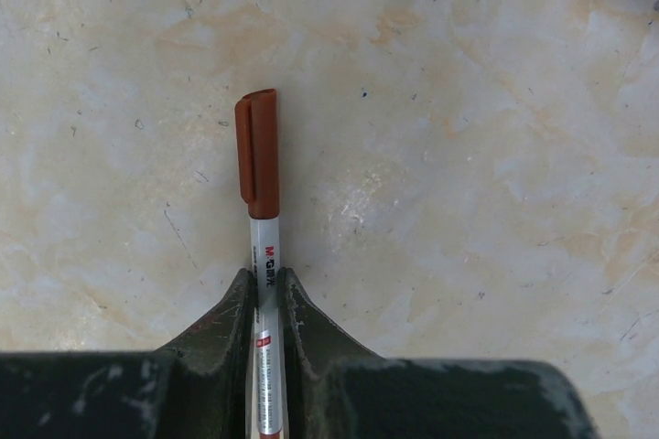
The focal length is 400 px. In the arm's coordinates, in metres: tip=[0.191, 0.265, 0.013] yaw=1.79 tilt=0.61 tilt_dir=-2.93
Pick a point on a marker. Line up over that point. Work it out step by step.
Marker: at (256, 105)
Going straight down, the gripper lands at: (269, 273)
Gap right in the picture: about -0.005 m
Gap up in the picture: about 0.062 m
Picture right, in the arm's axes = (cos(yaw), sin(yaw)) = (cos(1.79), sin(1.79)) = (-0.217, 0.976)
Picture up, in the arm's axes = (-sin(yaw), cos(yaw)) = (-0.976, -0.217)
Move = gap right * picture right + gap up * picture up = -0.005 * (-0.217, 0.976) + 0.062 * (-0.976, -0.217) = (-0.059, -0.018) m
New position = tip + move = (0.191, 0.265) + (-0.059, -0.018) = (0.132, 0.247) m
Length of the move = sqrt((-0.059)^2 + (-0.018)^2) = 0.062 m
Lined up to begin with (within 0.02 m)? 0.062 >= 0.02, so no
